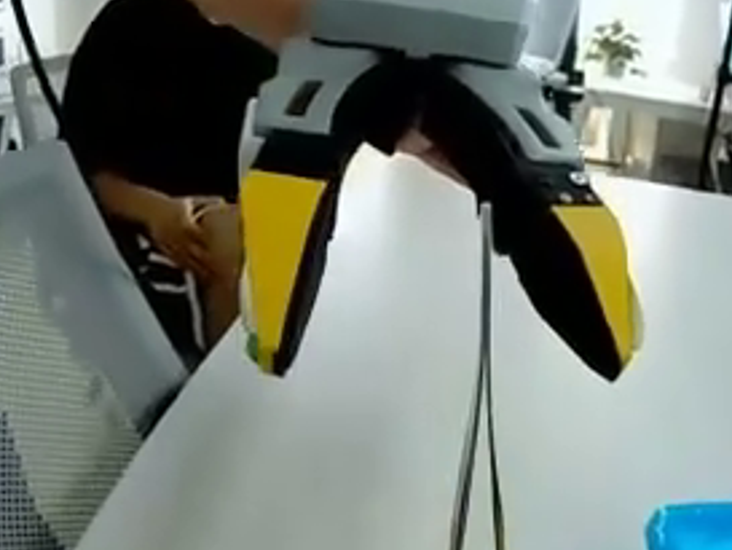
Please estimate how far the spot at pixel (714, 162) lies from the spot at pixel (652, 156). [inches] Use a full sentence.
The actual distance between the spot at pixel (714, 162) and the spot at pixel (652, 156) is close to 28.1 in.
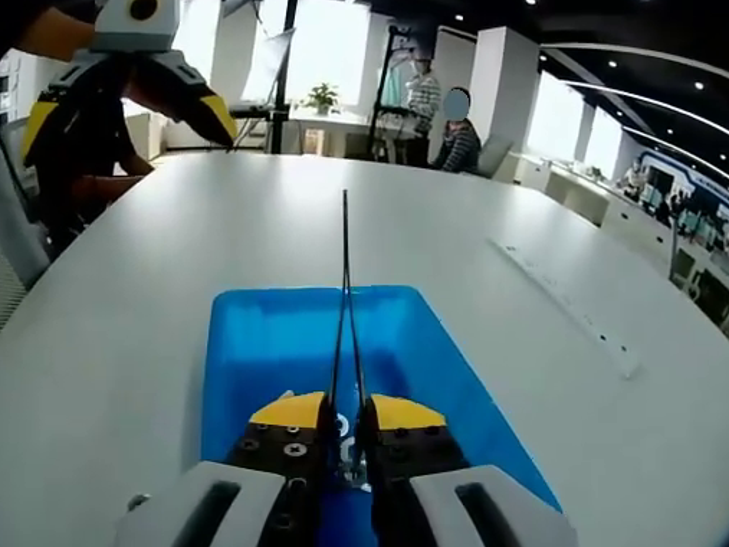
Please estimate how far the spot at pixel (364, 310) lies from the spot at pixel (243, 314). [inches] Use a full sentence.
The actual distance between the spot at pixel (364, 310) and the spot at pixel (243, 314) is close to 2.8 in.
